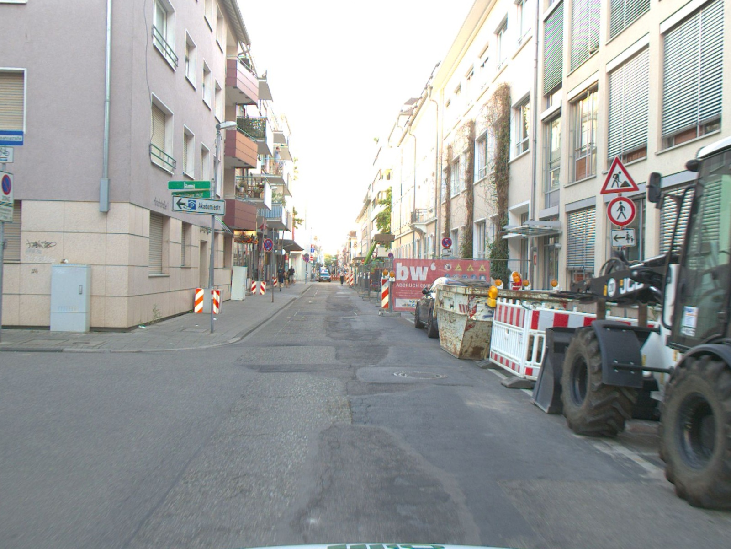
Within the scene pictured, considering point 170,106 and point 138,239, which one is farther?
point 170,106

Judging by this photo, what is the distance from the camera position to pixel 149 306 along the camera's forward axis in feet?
59.8

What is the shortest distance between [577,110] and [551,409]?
15800 mm

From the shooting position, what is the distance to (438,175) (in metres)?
48.8

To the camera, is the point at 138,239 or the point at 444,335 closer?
the point at 444,335

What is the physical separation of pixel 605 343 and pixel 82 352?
10310 millimetres

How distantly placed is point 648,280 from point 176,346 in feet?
33.3

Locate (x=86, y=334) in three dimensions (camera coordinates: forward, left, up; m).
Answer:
(15.84, 6.04, -1.24)

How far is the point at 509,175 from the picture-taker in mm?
29501

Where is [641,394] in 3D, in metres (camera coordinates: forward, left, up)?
(6.83, -2.52, -1.05)

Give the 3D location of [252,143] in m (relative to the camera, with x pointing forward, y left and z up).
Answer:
(32.89, 5.07, 5.57)

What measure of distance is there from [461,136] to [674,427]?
107ft

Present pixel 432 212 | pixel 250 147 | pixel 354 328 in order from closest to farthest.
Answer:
pixel 354 328
pixel 250 147
pixel 432 212

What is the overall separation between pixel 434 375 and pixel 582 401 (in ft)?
11.7

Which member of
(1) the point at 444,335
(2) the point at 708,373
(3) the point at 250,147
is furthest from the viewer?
(3) the point at 250,147

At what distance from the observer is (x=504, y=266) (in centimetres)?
2958

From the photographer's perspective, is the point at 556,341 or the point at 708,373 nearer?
the point at 708,373

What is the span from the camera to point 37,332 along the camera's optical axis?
52.3 feet

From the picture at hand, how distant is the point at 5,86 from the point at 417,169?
45.3m

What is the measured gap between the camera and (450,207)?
44.2 m

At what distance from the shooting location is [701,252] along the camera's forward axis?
5.82m

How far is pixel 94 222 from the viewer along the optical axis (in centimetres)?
1637

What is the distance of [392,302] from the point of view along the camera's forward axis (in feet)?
86.8
